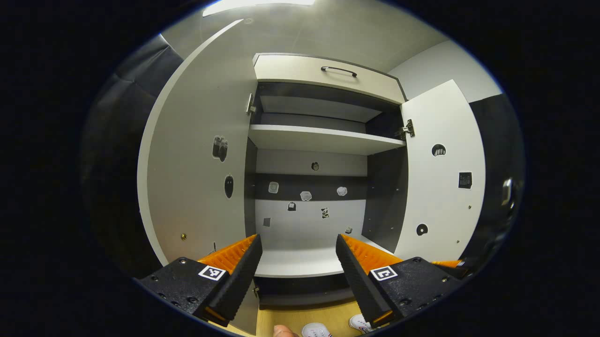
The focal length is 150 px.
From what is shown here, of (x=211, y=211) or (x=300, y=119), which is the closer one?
(x=211, y=211)

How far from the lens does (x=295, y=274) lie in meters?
0.331

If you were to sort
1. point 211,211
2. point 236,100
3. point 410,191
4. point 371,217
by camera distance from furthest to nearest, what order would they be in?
1. point 371,217
2. point 410,191
3. point 236,100
4. point 211,211

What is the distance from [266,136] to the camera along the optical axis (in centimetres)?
40.5

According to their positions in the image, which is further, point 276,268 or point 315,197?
point 315,197

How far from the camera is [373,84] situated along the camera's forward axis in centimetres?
37.4

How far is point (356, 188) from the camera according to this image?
0.615 meters

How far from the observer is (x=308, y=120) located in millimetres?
618

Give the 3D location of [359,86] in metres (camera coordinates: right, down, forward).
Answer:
(0.184, -0.296, 0.371)

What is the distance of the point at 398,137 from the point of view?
1.348 ft

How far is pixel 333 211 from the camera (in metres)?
0.620

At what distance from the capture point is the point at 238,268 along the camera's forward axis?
0.076 meters

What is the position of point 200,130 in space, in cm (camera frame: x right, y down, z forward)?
(-11.2, -5.2, 13.7)

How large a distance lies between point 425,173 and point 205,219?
466 mm

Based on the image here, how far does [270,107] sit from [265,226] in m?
0.566

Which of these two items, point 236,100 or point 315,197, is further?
point 315,197

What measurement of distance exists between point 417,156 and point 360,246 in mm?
363

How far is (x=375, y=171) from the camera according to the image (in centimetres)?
54.9

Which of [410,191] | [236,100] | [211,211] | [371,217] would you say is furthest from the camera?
[371,217]

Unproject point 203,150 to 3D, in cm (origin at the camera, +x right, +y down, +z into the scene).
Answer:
(-11.3, -2.7, 14.8)

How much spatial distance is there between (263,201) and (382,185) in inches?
19.03

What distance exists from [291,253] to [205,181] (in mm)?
459

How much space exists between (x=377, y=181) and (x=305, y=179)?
0.291 meters
